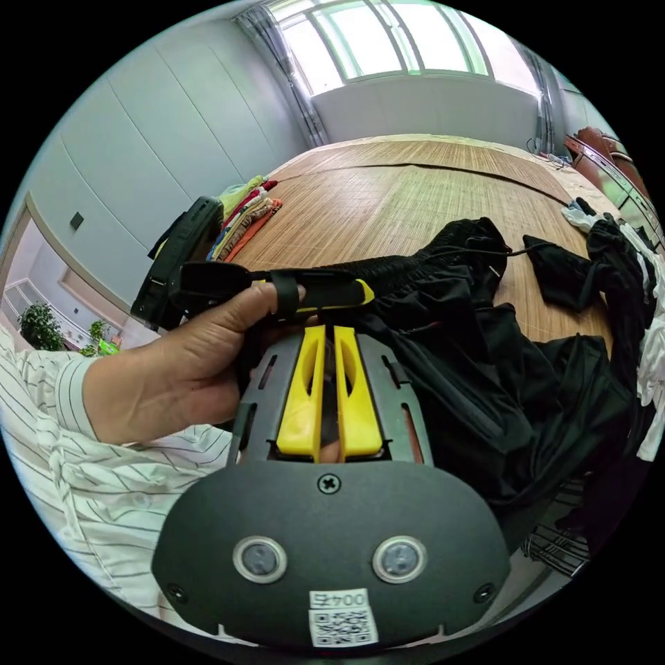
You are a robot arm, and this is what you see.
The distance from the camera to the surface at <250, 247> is 22.0 inches.
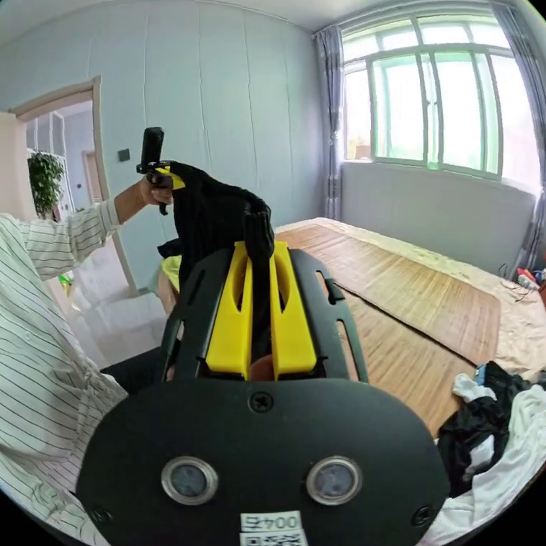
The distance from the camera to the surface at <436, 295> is 34.4 inches.
